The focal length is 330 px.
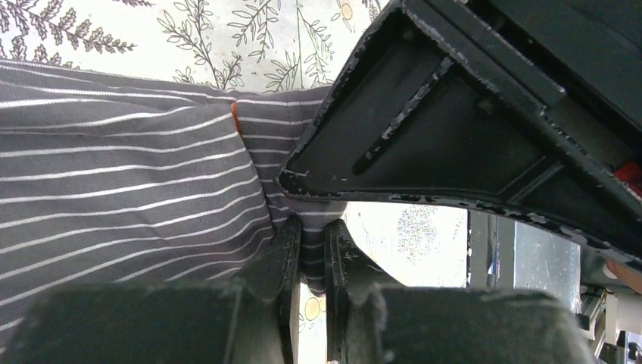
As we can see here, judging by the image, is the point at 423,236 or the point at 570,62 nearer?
the point at 570,62

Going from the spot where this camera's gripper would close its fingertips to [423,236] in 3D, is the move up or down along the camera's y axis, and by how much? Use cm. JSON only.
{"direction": "down", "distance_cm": 2.2}

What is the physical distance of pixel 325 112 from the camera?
0.367 feet

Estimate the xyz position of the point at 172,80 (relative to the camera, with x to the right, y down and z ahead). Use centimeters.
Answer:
(-5.9, -4.1, 12.8)

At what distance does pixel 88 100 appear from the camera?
0.342 feet

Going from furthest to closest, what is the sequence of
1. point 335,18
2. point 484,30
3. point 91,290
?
point 335,18 > point 484,30 > point 91,290

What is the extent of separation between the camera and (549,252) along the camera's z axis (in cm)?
51.2

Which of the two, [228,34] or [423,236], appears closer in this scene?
[228,34]

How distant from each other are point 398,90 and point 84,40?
0.106m

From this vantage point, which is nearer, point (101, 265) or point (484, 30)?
point (484, 30)

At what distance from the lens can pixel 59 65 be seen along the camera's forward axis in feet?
0.342

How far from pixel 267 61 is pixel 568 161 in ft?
0.423

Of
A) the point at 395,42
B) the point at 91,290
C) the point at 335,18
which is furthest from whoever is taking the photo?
the point at 335,18

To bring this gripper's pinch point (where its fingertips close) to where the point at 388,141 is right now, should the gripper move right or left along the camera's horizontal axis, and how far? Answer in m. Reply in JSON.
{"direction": "right", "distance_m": 0.024}

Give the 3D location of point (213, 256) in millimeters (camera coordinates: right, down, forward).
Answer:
(-46, 30, 139)

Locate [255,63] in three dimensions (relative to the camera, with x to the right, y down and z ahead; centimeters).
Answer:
(-3.2, -5.7, 15.3)

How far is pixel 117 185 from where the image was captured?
0.373 feet

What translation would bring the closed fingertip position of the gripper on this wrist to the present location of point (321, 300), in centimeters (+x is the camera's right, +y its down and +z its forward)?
(0.2, 4.7, 3.5)

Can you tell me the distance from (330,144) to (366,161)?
1.5cm

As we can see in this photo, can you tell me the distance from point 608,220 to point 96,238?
15.2 cm

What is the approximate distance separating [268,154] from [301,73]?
0.055 metres

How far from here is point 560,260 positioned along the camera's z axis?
1.863ft

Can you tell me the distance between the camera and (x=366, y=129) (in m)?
0.111

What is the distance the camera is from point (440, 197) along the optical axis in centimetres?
9.9

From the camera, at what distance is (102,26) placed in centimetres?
11.2

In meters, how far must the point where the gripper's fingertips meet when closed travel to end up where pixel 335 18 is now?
0.121

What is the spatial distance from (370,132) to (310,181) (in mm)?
30
